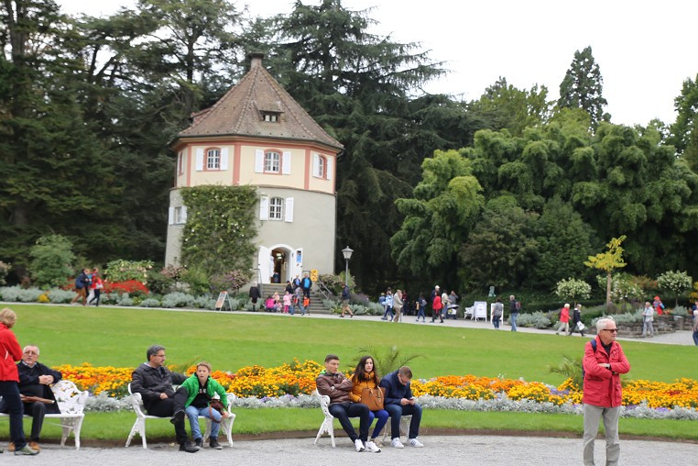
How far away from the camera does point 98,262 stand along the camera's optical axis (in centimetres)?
4951

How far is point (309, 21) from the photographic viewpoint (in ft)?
180

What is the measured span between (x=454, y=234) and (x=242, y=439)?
35.6 metres

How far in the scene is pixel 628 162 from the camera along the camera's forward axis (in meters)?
47.8

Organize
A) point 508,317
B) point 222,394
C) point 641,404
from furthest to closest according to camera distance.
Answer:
point 508,317
point 641,404
point 222,394

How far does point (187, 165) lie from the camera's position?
160 ft

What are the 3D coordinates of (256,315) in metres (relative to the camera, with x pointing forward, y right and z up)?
(35.04, -3.37, -2.97)

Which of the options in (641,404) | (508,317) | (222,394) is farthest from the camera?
(508,317)

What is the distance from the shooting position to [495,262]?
45552 mm

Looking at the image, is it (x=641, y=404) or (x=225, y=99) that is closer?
(x=641, y=404)

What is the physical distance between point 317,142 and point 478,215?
874 centimetres

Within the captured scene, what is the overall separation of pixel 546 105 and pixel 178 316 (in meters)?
48.0

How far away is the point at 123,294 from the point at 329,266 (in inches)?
540

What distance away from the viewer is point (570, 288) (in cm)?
4255

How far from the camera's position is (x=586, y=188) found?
155ft

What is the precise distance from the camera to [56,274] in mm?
40574

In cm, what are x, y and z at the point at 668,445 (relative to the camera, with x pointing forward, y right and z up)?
(1436, 466, -310)

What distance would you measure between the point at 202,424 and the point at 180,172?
36.2 metres

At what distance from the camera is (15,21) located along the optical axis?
49.1 meters

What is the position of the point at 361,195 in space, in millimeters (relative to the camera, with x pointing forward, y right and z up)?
(54536, 682, 2072)

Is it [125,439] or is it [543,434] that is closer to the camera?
[125,439]

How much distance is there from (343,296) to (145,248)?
14.7 metres

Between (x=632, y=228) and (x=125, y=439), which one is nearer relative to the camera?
(x=125, y=439)
